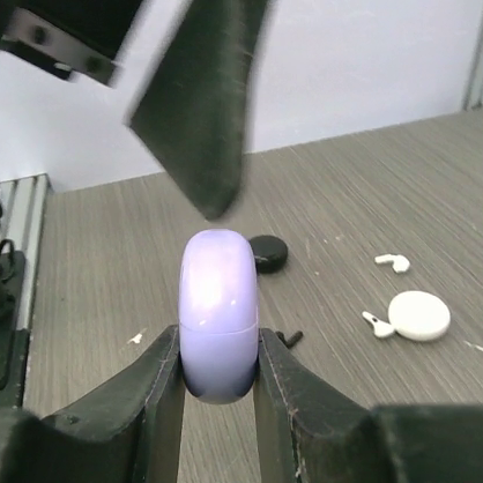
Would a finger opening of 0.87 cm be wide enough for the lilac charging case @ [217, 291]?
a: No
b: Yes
a: No

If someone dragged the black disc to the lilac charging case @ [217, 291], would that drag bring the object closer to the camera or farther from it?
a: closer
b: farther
a: closer

